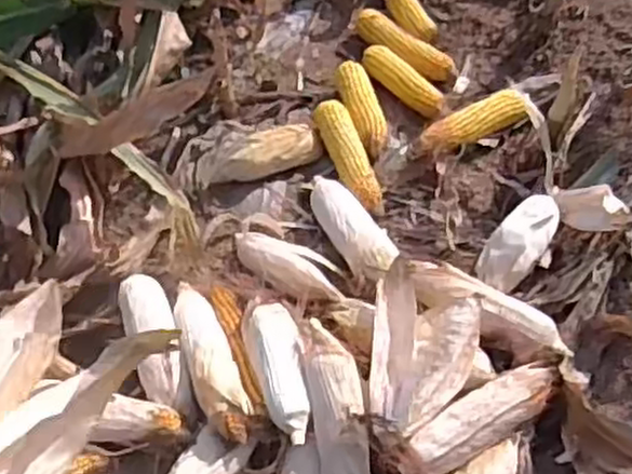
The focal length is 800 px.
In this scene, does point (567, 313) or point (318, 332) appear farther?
point (567, 313)

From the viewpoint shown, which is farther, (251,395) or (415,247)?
(415,247)

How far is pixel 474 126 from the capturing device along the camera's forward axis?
126.2 cm

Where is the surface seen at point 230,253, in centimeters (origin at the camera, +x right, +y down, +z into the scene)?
(-12.4, 2.4, 116.2)

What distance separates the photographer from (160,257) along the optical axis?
1.167 m

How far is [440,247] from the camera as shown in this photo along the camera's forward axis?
116.3 cm

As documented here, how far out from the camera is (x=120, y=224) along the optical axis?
4.142ft

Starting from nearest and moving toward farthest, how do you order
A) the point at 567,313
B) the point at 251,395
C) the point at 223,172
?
1. the point at 251,395
2. the point at 567,313
3. the point at 223,172

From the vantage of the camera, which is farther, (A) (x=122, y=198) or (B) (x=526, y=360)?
(A) (x=122, y=198)

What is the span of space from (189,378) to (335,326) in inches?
7.75

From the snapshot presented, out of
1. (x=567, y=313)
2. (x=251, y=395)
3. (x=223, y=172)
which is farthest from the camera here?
(x=223, y=172)

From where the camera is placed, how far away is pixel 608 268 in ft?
3.566

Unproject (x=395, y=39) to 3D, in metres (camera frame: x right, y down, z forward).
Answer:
(0.142, -0.350, 1.415)

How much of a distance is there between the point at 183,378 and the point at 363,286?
0.268 meters

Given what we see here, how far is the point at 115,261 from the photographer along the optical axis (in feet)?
3.774

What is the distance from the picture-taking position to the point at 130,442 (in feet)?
3.137

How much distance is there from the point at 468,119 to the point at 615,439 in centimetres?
56.5

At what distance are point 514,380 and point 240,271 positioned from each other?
40.5cm

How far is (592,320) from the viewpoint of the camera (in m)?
1.056

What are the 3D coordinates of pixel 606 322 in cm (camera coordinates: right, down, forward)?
(38.8, 11.4, 104.4)

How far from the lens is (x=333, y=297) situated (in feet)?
3.489

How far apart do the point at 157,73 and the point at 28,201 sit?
272mm

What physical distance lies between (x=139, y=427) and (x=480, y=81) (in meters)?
0.850
